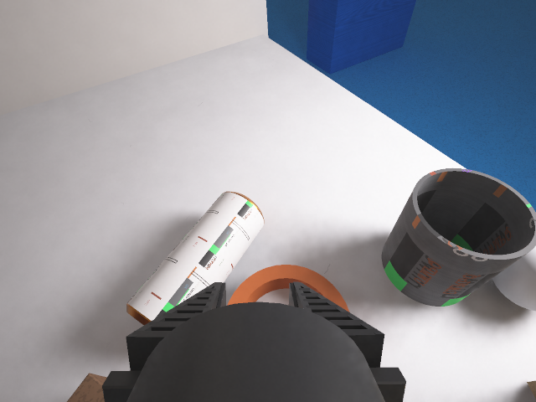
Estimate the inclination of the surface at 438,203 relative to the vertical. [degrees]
0
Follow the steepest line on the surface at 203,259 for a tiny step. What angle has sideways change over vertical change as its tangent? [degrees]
63
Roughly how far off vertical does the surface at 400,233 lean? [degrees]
0
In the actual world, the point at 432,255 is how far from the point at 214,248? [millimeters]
164
